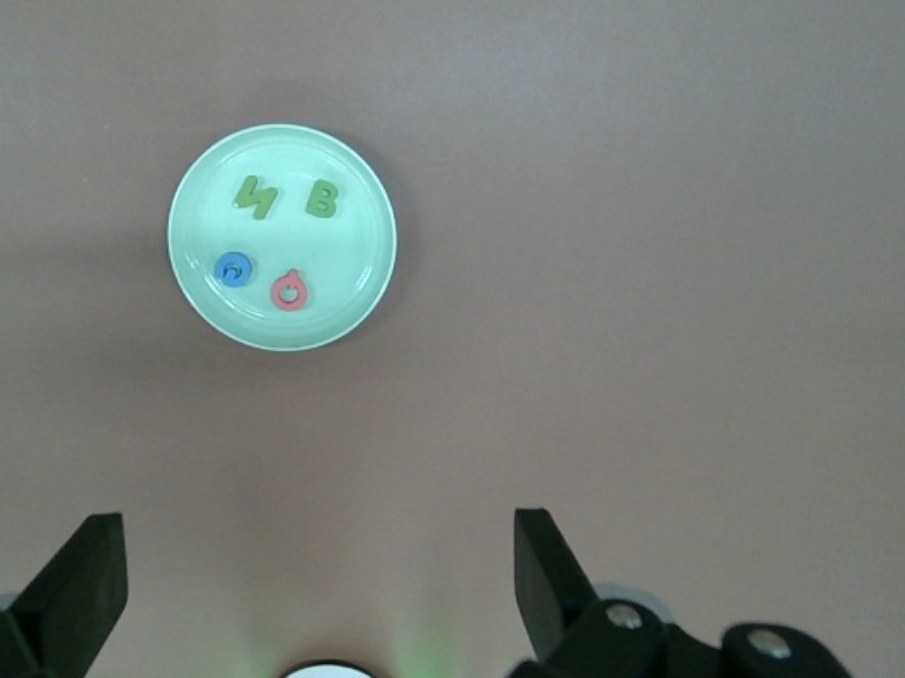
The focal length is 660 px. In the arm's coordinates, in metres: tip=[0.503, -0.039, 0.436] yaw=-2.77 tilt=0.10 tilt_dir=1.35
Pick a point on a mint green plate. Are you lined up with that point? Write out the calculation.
Mint green plate: pixel (282, 237)
Spot straight below the gripper: (373, 253)
Gap right in the picture ~ -0.082 m
Gap up in the picture ~ 0.015 m
Picture right, in the arm's axes = (cos(yaw), sin(yaw)) = (cos(-2.77), sin(-2.77)) = (-0.932, -0.363)
Picture up, in the arm's axes = (-sin(yaw), cos(yaw)) = (0.363, -0.932)
Move = gap right * picture right + gap up * picture up = -0.082 * (-0.932, -0.363) + 0.015 * (0.363, -0.932) = (0.082, 0.016) m
New position = tip + move = (0.503, -0.039) + (0.082, 0.016) = (0.585, -0.023) m
Distance to move = sqrt(0.082**2 + 0.016**2) = 0.084 m
Lined up (within 0.02 m)? 0.084 >= 0.02, so no
